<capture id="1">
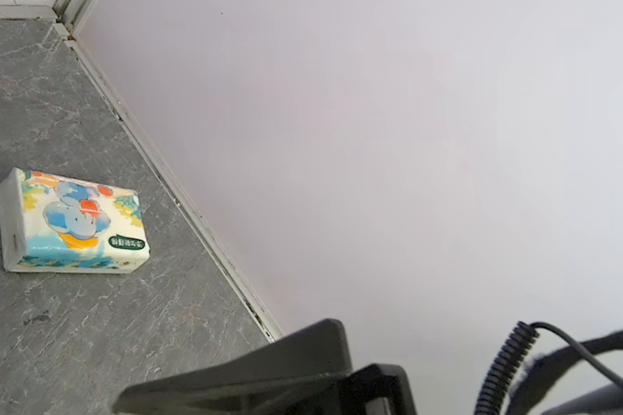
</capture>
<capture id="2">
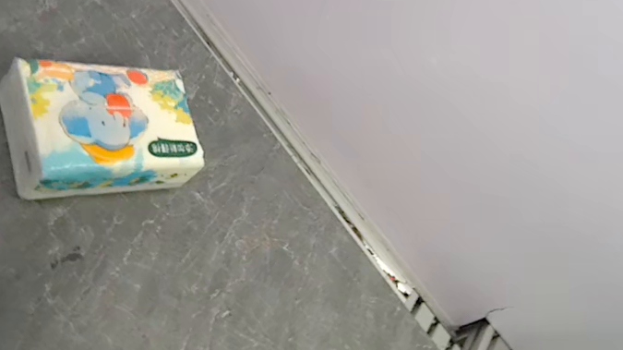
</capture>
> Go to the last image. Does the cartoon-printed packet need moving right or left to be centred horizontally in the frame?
right
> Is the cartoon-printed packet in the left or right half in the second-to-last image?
left
